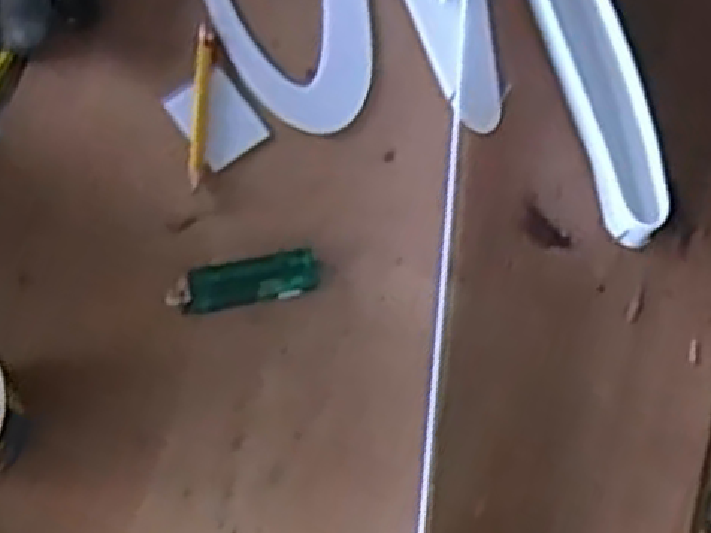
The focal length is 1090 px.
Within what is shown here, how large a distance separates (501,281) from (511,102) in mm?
104

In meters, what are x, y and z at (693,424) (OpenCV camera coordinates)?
(0.182, 0.085, 0.599)

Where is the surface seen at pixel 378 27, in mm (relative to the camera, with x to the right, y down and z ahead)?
(14, -139, 631)

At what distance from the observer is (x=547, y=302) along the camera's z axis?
1.972 feet

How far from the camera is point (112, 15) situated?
24.47 inches

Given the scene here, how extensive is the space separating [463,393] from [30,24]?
0.317 metres

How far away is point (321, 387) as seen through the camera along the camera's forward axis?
586mm

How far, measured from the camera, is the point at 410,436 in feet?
1.925

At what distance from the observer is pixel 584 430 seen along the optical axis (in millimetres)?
592

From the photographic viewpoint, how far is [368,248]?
1.985 ft

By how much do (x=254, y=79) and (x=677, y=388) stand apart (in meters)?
0.289

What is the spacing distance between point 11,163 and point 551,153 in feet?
0.998

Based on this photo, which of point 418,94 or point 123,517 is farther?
point 418,94

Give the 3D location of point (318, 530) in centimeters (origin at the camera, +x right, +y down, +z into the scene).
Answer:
(-1.9, 13.7, 57.3)

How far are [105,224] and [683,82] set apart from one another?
1.099ft

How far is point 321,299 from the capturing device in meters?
0.596

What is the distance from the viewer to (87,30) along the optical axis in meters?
0.620

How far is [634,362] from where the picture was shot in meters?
0.597

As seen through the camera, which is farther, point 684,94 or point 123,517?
point 684,94

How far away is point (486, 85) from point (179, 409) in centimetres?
24.7
